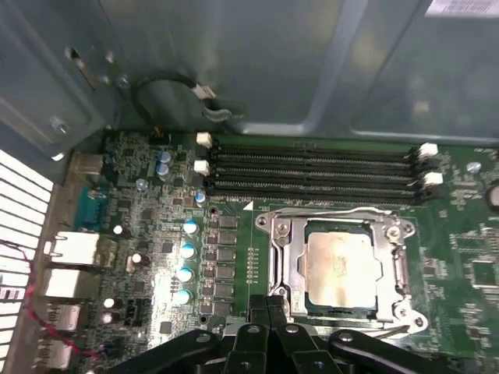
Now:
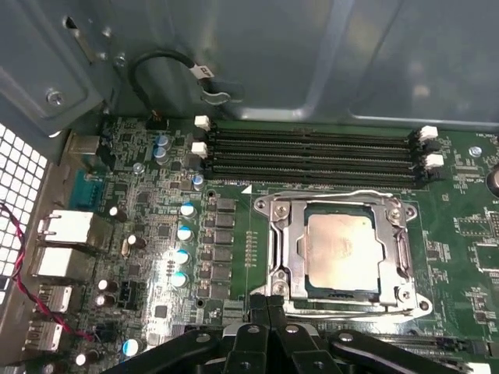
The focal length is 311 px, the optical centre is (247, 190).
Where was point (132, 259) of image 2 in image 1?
[136, 275]
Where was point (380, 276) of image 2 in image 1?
[378, 294]
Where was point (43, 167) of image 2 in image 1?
[49, 190]
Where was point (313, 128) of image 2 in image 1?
[314, 143]
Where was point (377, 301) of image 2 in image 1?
[375, 317]
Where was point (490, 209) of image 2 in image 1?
[486, 226]
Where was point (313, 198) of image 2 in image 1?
[313, 215]
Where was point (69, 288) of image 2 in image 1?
[76, 307]
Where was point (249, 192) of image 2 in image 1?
[251, 208]
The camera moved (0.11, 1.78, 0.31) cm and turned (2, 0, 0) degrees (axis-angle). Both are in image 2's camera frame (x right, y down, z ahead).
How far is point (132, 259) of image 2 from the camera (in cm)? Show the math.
Same point in image 1: (136, 275)
Lens distortion: small
Corrected for the turn = (136, 275) rotated by (-2, 0, 0) degrees = (135, 287)
Parallax in y = 287 - 259 = 28 px
Pixels from centre = 287 - 190 = 97 px
Depth = (focal length * move down - pixels from centre * move ahead) / parallax = (311 * 1.78 - 97 * 0.31) / 28 = (553.58 - 30.07) / 28 = 523.51 / 28 = 18.7 cm
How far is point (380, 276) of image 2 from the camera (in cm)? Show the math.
Same point in image 1: (378, 294)
Lens distortion: small
Corrected for the turn = (378, 294) rotated by (-2, 0, 0) degrees = (380, 306)
Parallax in y = 306 - 276 = 30 px
Pixels from centre = 306 - 190 = 116 px
Depth = (focal length * move down - pixels from centre * move ahead) / parallax = (311 * 1.78 - 116 * 0.31) / 30 = (553.58 - 35.96) / 30 = 517.62 / 30 = 17.3 cm
